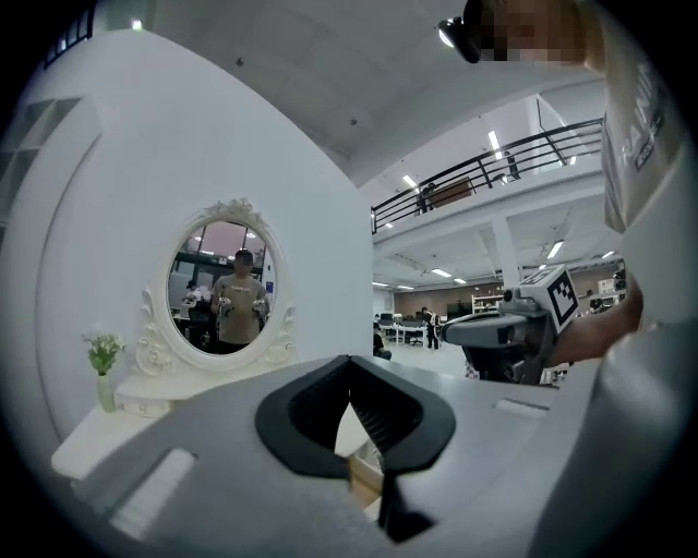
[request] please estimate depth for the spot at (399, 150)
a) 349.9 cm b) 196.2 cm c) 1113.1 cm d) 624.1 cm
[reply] a
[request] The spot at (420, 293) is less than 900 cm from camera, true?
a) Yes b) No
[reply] a
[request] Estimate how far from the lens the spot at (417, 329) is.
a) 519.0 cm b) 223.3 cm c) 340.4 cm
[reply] a
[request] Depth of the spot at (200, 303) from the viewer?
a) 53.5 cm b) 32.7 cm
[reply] a
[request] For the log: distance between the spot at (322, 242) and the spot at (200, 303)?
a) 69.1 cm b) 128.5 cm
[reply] a
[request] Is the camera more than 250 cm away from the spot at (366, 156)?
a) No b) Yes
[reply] b
